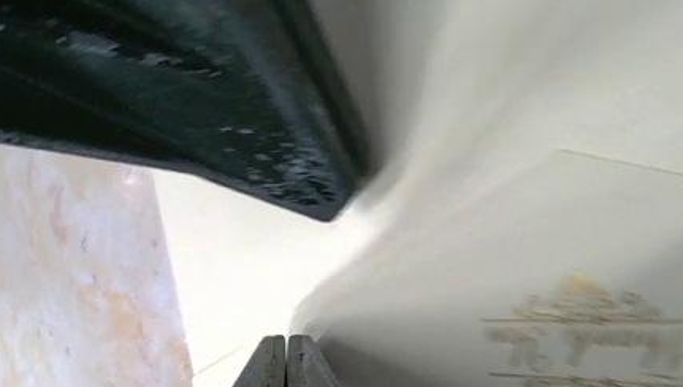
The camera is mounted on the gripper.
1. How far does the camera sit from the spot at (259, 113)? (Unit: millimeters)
Its depth is about 112 millimeters.
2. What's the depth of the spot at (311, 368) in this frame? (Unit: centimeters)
It's roughly 11.7 centimeters from the lens.
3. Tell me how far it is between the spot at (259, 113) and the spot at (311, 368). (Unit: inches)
Straight line: 1.7 inches.
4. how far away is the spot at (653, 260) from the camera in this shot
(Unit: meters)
About 0.100 meters from the camera.
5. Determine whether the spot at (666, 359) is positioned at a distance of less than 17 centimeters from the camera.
yes
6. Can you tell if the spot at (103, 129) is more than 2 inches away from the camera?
yes
